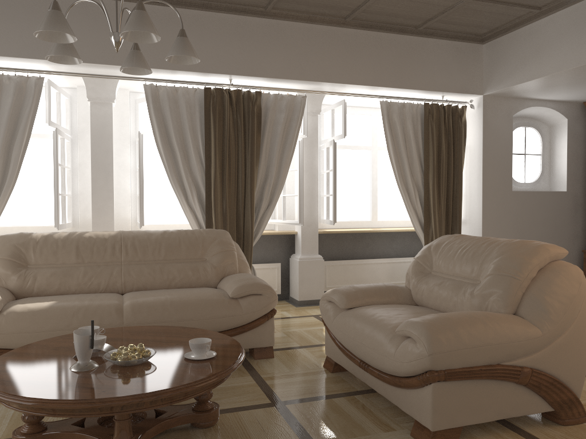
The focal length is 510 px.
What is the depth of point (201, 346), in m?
2.330
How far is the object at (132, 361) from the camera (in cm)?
229.3
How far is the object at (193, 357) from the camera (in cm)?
237.1
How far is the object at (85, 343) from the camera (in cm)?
222.1
